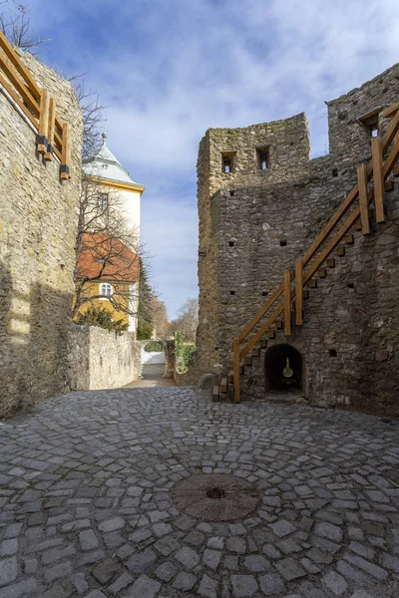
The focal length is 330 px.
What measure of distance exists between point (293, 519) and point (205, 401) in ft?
14.8

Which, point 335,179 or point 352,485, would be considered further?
point 335,179

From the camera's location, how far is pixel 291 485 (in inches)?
121

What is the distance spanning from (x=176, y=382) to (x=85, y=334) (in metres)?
9.86

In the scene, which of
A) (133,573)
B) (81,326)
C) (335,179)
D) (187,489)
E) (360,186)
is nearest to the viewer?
(133,573)

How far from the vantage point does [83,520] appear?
2.48m

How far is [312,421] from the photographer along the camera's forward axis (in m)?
5.44

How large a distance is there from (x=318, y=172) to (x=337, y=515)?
24.2ft

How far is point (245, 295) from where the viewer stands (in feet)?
27.0

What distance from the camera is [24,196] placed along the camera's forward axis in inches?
243

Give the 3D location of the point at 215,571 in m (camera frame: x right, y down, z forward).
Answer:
(0.10, 1.65, 1.97)

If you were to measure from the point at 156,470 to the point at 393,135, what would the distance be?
6.51 meters

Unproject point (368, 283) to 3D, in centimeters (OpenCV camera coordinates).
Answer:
(323, -30, 625)

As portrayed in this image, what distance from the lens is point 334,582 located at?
1895 millimetres

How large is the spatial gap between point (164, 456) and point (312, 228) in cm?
634

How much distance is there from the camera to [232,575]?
6.37 ft

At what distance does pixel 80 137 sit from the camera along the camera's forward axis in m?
8.67

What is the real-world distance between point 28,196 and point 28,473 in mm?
5063

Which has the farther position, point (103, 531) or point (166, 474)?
point (166, 474)

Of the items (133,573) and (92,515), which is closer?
(133,573)

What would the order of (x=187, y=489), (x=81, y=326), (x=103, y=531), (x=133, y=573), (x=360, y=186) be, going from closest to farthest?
(x=133, y=573), (x=103, y=531), (x=187, y=489), (x=360, y=186), (x=81, y=326)

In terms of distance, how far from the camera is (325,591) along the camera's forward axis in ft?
6.01

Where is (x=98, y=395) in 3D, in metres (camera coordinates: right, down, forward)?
(-2.31, 2.20, 7.47)
